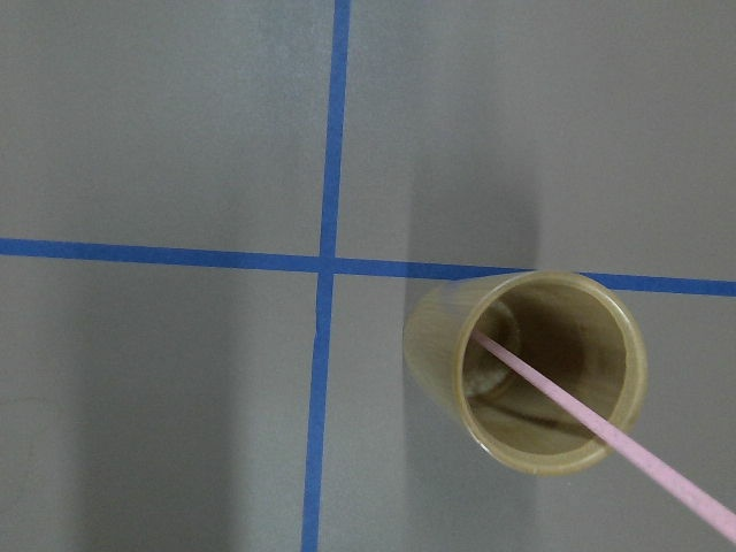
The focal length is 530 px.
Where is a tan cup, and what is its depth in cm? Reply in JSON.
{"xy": [560, 321], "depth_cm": 28.3}
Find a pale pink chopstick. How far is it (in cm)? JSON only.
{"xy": [683, 489], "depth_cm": 16.5}
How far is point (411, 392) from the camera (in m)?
0.34
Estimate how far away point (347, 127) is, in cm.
34.1
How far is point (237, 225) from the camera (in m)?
0.33
